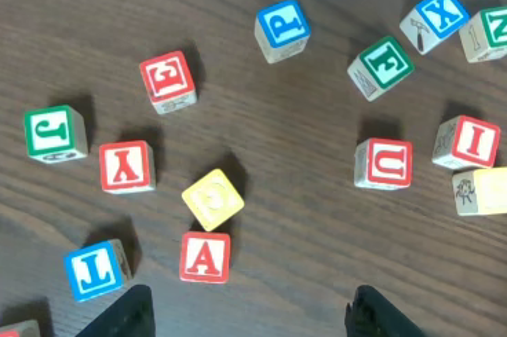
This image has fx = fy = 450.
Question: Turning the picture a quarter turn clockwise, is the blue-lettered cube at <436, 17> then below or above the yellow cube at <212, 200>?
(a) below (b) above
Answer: a

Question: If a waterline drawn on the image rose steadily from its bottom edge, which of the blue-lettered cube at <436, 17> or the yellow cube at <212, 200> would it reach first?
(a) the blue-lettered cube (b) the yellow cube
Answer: b

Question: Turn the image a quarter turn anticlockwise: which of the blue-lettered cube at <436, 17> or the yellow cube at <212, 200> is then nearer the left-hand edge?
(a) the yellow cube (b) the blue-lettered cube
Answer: b

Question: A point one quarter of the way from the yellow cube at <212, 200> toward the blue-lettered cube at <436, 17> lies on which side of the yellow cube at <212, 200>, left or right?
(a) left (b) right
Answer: b

